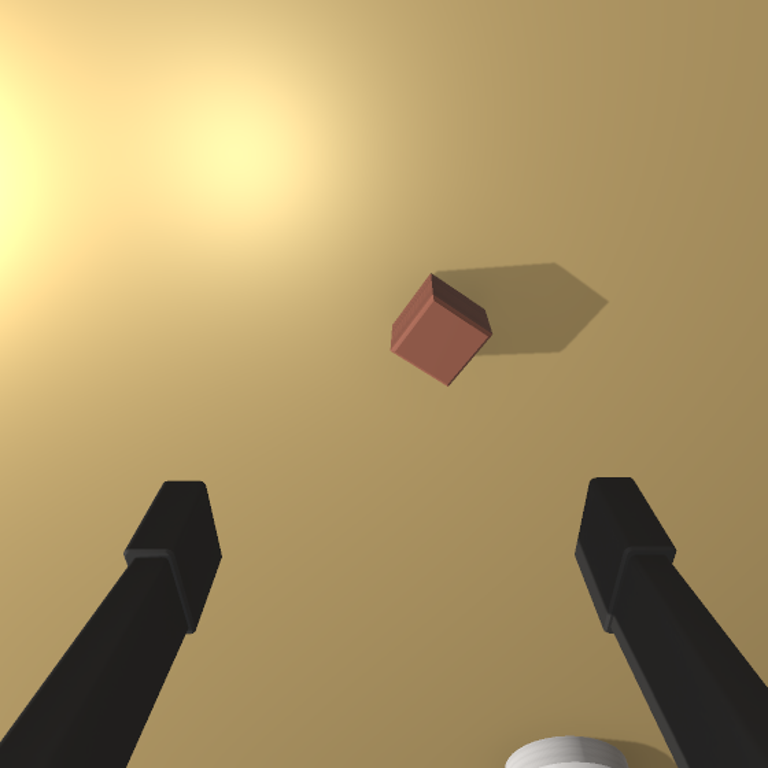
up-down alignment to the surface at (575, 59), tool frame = up 9.1 centimetres
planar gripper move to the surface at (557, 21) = right 5.4 centimetres, up 10.2 centimetres
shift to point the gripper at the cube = right 1.7 centimetres, up 0.1 centimetres
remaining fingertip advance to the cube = 10.2 centimetres
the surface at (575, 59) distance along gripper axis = 12.8 centimetres
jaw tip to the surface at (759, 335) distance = 20.1 centimetres
